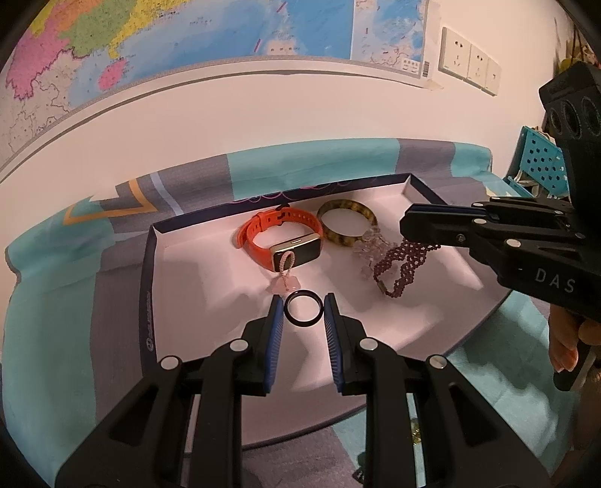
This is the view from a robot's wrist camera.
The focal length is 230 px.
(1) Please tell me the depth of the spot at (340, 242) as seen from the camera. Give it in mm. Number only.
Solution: 209
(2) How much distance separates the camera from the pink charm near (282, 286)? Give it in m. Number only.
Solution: 0.174
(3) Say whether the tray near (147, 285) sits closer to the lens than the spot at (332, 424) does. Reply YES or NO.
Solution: NO
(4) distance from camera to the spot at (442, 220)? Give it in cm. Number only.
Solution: 11.0
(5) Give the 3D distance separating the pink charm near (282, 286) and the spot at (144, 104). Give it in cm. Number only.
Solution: 23.7
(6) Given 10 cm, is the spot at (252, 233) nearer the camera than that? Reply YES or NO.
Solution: NO
